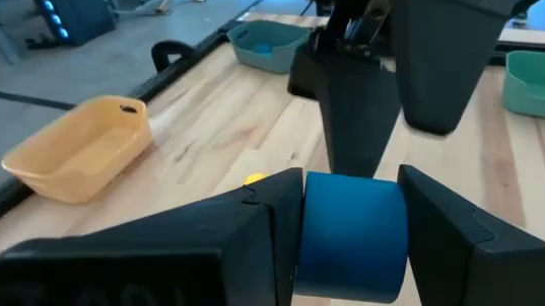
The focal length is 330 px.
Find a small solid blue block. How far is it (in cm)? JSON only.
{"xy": [353, 235], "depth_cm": 8.8}
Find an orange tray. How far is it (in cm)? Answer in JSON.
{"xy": [67, 160], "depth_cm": 44.9}
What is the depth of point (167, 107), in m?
0.560
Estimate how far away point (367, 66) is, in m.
0.161
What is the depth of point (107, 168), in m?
0.406
